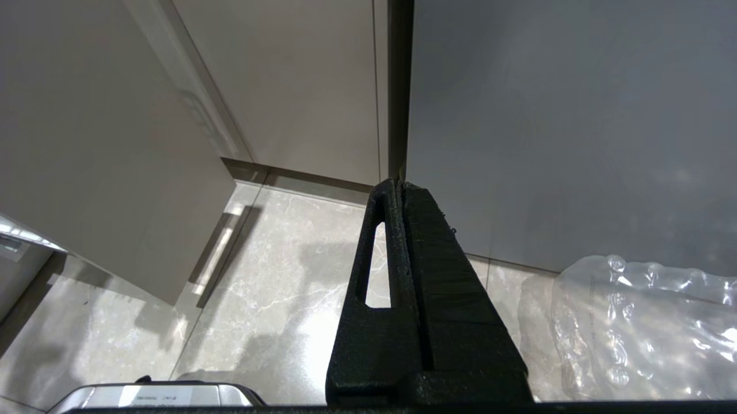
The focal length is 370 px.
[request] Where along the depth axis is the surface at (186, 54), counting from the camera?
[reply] 24.0 in
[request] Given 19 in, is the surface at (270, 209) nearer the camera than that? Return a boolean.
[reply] false
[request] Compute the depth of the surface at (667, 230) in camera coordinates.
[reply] 21.3 in
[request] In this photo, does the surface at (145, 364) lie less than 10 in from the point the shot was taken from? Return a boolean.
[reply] false
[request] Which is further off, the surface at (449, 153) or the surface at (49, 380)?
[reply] the surface at (49, 380)
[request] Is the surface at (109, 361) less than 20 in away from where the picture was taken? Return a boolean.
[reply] false
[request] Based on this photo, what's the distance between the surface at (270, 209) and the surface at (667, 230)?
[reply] 30.3 in
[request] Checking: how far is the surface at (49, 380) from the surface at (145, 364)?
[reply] 7.6 in
